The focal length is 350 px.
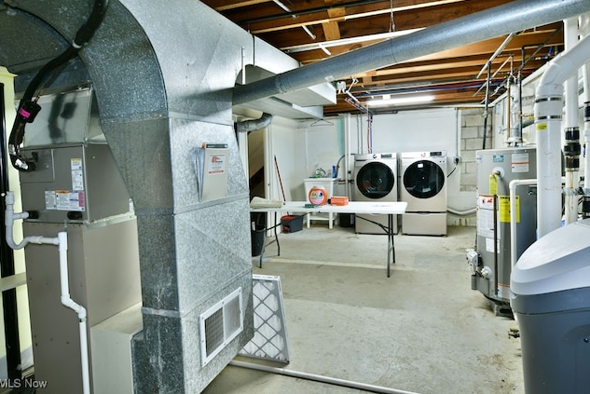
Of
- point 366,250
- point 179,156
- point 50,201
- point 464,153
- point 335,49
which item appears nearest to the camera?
point 179,156

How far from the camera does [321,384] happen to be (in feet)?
6.86

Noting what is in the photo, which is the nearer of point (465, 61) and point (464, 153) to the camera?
point (465, 61)

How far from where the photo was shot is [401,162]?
5.94 metres

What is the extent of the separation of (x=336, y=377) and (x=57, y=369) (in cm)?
150

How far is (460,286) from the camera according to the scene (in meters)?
3.53

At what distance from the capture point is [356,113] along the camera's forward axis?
6.68 meters

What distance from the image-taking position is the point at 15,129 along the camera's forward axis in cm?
156

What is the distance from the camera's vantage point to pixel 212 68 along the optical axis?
1.67m

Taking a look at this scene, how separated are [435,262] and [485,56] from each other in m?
2.37

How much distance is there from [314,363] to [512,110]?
9.84ft

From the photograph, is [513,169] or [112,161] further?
[513,169]

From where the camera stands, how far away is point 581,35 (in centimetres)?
210

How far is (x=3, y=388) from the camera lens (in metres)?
2.06

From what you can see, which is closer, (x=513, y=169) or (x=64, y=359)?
(x=64, y=359)

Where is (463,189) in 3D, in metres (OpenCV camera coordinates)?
(3.03, -0.13, 6.34)

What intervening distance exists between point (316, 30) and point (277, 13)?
54cm

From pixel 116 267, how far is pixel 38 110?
0.80 meters

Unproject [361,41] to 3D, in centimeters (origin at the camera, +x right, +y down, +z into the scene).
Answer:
(50, -118, 268)

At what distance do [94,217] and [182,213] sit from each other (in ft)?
1.66

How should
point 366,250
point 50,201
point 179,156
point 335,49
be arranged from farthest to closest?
1. point 366,250
2. point 335,49
3. point 50,201
4. point 179,156

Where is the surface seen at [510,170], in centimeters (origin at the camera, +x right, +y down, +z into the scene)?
(165, -20, 271)

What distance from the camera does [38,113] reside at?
5.63ft
